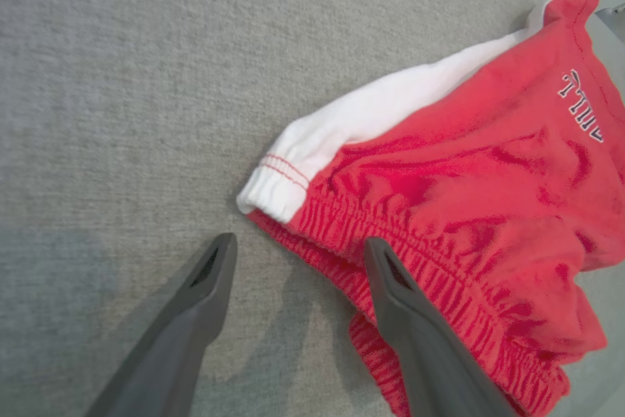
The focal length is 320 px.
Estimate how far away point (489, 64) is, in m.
0.159
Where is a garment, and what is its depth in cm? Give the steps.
Pixel: (489, 185)
Edges: (412, 91), (555, 403)
Size in the image = sqrt((555 - 412)^2 + (403 - 91)^2) = 343 px
Physical size ≈ 14.1 cm
Distance from the camera = focal length * physical size / size in the image = 320 * 14.1 / 343 = 13.2 cm
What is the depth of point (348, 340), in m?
0.127
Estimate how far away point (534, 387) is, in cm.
12.4
